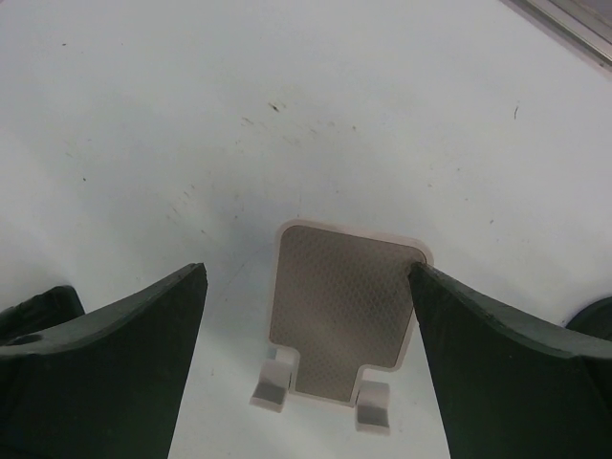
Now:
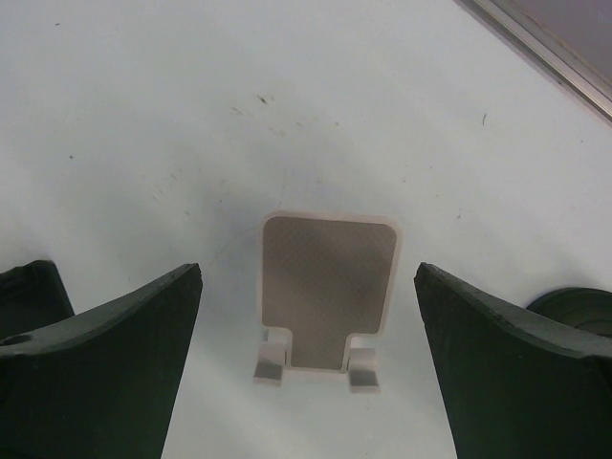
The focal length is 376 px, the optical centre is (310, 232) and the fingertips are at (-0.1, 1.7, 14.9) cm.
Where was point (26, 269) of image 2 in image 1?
[46, 296]
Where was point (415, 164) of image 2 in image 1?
[441, 167]
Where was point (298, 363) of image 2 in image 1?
[303, 389]
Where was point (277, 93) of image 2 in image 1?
[290, 99]
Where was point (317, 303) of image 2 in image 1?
[329, 329]
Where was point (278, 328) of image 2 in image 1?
[286, 347]
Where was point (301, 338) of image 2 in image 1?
[309, 362]
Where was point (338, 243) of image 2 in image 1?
[358, 260]
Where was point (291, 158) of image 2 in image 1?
[306, 168]
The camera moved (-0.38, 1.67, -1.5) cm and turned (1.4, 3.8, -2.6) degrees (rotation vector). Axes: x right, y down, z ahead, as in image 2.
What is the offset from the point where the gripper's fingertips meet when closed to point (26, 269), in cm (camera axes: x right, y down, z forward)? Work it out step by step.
Match in image 1: (46, 296)
Lens distortion: small
Corrected for the turn = (46, 296) rotated by (-1.4, -3.8, 2.6) degrees = (3, 296)
Parallax in y = 296 - 269 = 27 px
Pixels from centre = 296 - 232 = 64 px
Depth = (focal length * move down - pixels from centre * move ahead) / parallax = (376 * 1.67 - 64 * (-1.5)) / 27 = (627.92 - (-96)) / 27 = 723.92 / 27 = 26.8 cm
Right of the camera ≈ -20.6 cm
Down from the camera ≈ 2.7 cm
From the fingertips = (right, down, depth) - fingertips = (-20.6, 2.7, 26.8) - (-0.1, 1.7, 14.9) = (-20.5, 1.0, 11.9) cm
Between the fingers? no
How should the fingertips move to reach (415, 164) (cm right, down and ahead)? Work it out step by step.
Match in image 1: (441, 167)
Lens distortion: small
Corrected for the turn = (441, 167) rotated by (-1.4, -3.8, 2.6) degrees = (416, 183)
Parallax in y = 183 - 164 = 19 px
Pixels from centre = 183 - 232 = -49 px
Depth = (focal length * move down - pixels from centre * move ahead) / parallax = (376 * 1.67 - (-49) * (-1.5)) / 19 = (627.92 - 73.5) / 19 = 554.42 / 19 = 29.2 cm
Right of the camera = (x - centre x) * depth / focal length = (415 - 310) * 29.2 / 376 = 8.2 cm
Down from the camera = (y - centre y) * depth / focal length = (164 - 232) * 29.2 / 376 = -5.3 cm
From the fingertips = (right, down, depth) - fingertips = (8.2, -5.3, 29.2) - (-0.1, 1.7, 14.9) = (8.3, -7.0, 14.3) cm
Between the fingers? no
